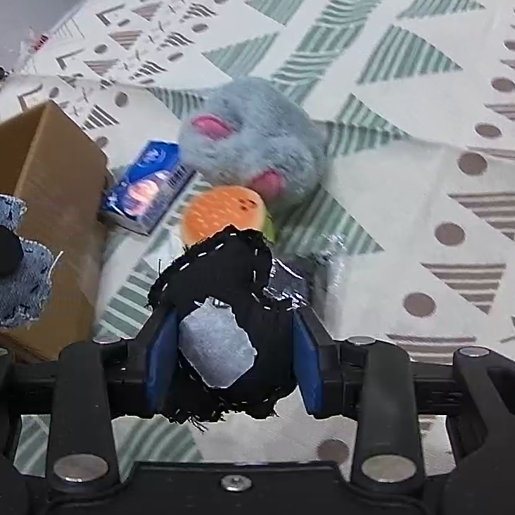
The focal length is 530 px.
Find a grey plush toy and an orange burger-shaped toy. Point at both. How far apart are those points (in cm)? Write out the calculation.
Grey plush toy: at (255, 141), depth ≈ 30.5 cm
Orange burger-shaped toy: at (228, 211), depth ≈ 28.5 cm
Gap in the image plane ≈ 4.3 cm
Depth gap = 30.5 - 28.5 = 2.0 cm
Straight-line distance = √(gap in the image plane² + depth gap²) = √(4.3² + 2.0²) = 4.7 cm
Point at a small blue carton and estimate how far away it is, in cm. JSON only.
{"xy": [148, 188], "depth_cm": 38.0}
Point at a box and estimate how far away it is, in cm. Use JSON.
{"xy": [37, 176], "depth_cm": 33.3}
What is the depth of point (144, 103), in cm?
47.0
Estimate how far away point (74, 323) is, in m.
0.319
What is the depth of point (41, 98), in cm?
57.1
